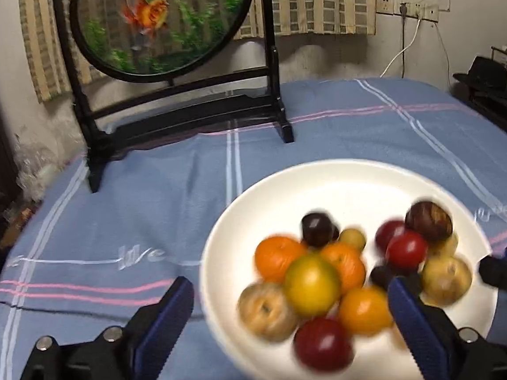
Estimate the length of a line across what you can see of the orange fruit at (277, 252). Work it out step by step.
Physical span ≈ 3.8 cm
Endpoints: (260, 275), (291, 237)
Apparent span = √((291 − 260)² + (275 − 237)²) = 49 px
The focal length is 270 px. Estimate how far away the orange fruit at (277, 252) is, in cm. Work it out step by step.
Distance from the camera = focal length × physical span ÷ apparent span = 270 × 3.8 ÷ 49 = 20.9 cm
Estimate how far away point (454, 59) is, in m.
1.032
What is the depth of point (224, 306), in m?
0.192
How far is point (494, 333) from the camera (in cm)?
16.3
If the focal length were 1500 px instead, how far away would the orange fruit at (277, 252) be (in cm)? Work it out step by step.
Distance from the camera = focal length × physical span ÷ apparent span = 1500 × 3.8 ÷ 49 = 116.3 cm
